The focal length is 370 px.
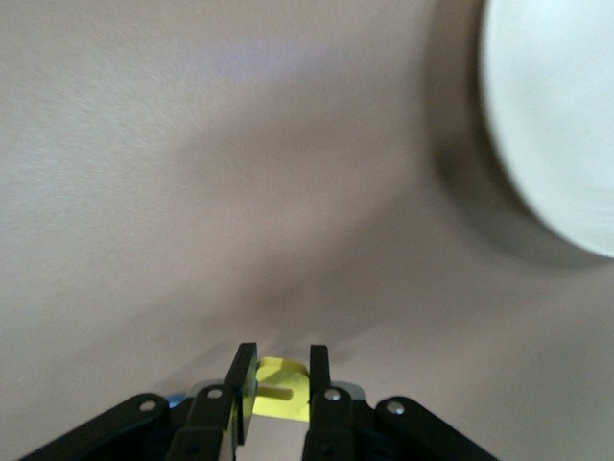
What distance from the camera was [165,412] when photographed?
0.110 metres

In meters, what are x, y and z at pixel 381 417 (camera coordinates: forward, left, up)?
(0.106, -0.021, -0.053)

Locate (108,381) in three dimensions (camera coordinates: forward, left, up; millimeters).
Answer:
(182, 99, -74)

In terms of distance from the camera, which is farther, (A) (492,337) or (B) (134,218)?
(A) (492,337)

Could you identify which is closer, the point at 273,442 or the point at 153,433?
the point at 153,433

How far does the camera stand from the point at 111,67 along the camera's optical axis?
0.483ft

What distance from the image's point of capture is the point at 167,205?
164mm

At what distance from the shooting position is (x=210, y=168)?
0.163 meters

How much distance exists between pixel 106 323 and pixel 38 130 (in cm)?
8.9

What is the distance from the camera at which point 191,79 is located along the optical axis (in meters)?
0.152

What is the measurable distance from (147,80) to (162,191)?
1.80 inches

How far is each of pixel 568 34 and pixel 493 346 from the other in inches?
6.32

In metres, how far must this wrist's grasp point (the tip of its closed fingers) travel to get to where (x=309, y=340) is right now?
0.030

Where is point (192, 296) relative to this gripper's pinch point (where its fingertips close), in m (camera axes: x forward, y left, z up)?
(0.013, 0.045, 0.029)

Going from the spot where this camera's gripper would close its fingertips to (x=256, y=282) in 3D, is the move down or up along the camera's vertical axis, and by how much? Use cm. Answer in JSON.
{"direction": "up", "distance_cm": 3.5}

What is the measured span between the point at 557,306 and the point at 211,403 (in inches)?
7.72

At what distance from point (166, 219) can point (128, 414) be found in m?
0.084

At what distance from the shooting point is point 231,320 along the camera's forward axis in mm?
183

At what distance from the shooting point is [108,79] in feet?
0.486

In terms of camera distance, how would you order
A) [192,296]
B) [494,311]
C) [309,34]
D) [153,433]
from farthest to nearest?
[494,311] → [192,296] → [309,34] → [153,433]

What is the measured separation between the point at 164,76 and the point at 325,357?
0.130 m

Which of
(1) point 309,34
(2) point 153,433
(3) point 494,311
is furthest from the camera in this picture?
(3) point 494,311

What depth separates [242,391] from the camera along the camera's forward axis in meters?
0.128

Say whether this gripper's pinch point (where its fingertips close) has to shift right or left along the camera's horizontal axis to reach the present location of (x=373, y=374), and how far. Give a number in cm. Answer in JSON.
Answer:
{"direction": "right", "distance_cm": 4.6}

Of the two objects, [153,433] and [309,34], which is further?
[309,34]

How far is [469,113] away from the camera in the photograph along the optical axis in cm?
17.2

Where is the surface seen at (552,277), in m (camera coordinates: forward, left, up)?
(0.202, -0.133, -0.025)
